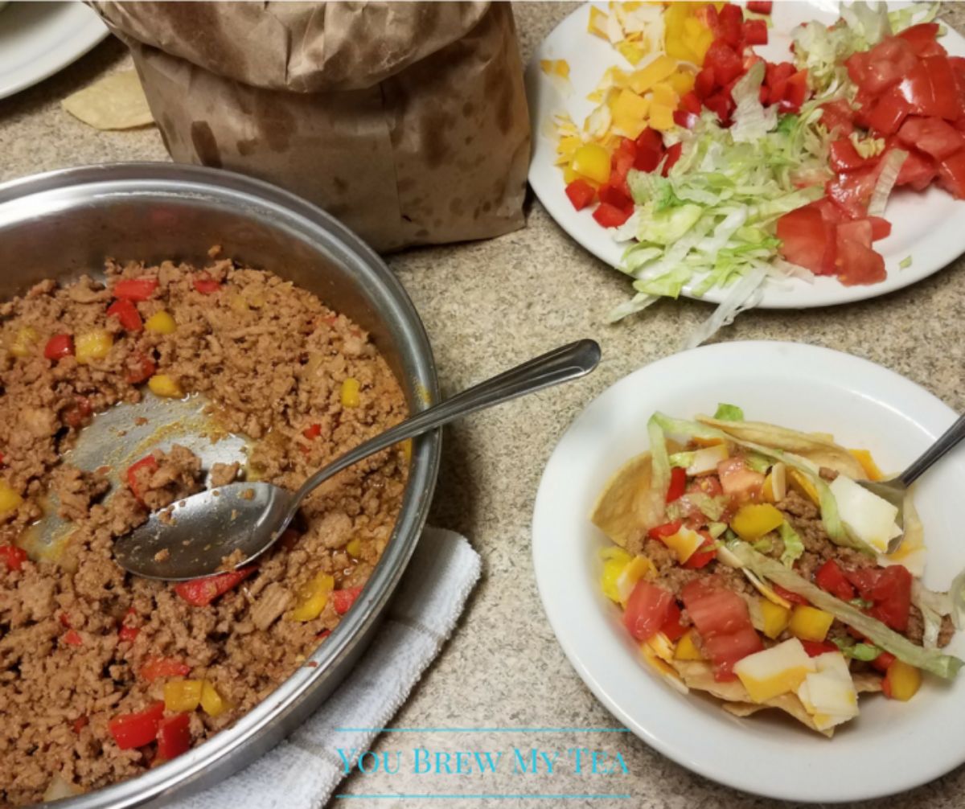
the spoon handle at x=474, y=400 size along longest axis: 0.123 meters
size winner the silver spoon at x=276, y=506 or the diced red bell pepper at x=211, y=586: the silver spoon
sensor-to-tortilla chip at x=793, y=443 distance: 0.498 meters
